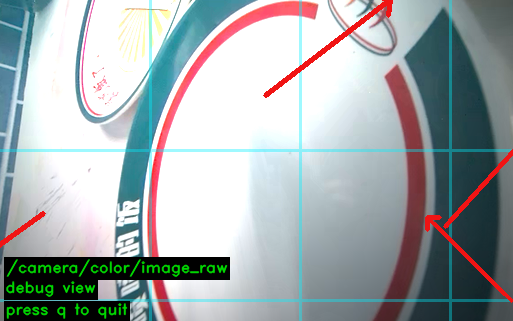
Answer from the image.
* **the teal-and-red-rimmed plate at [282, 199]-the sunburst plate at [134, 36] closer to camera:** the teal-and-red-rimmed plate
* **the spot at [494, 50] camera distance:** 3 in
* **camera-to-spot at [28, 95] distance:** 20 in
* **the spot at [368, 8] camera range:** 4 in
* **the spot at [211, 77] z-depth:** 6 in
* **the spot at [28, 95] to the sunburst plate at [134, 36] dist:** 15 in
